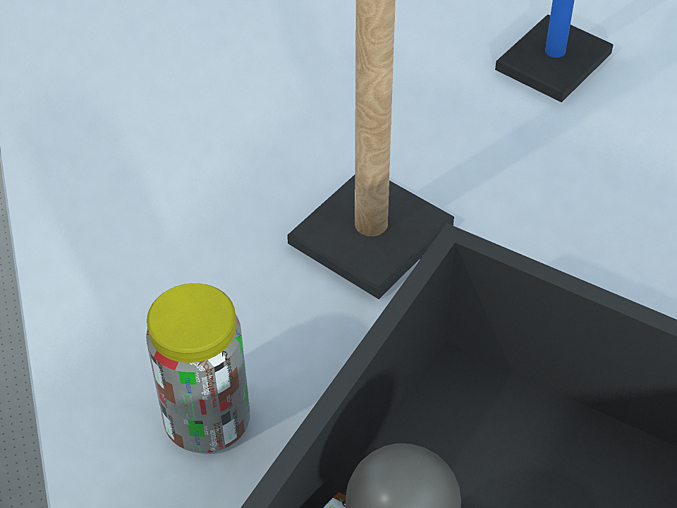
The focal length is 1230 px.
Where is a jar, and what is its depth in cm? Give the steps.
Location: (198, 367)
Edges: (153, 373), (244, 362)
Size in pixels = sqrt((244 - 153)^2 + (373 - 362)^2) = 92 px
Physical size ≈ 6.3 cm
Depth = focal length * physical size / size in pixels = 1230 * 6.3 / 92 = 84.2 cm
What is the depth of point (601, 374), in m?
0.891
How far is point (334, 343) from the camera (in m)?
0.969
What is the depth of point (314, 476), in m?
0.799
